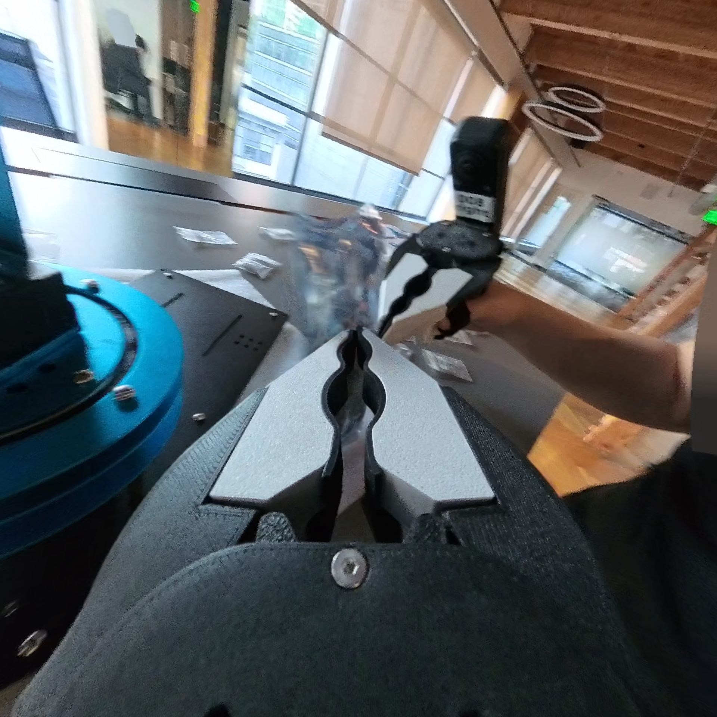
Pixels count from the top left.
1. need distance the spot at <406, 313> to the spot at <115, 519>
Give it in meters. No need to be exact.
about 0.2 m
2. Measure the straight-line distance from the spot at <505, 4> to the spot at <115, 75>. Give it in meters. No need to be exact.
about 4.8 m
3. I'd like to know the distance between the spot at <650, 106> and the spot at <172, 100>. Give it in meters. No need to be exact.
about 6.2 m
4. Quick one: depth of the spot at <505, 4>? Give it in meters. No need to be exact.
about 3.9 m
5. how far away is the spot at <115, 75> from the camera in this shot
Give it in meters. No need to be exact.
about 2.5 m
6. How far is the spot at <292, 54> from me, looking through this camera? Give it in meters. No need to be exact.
about 3.1 m
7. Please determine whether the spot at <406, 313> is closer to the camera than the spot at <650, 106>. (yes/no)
yes
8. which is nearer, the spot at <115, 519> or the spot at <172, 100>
the spot at <115, 519>
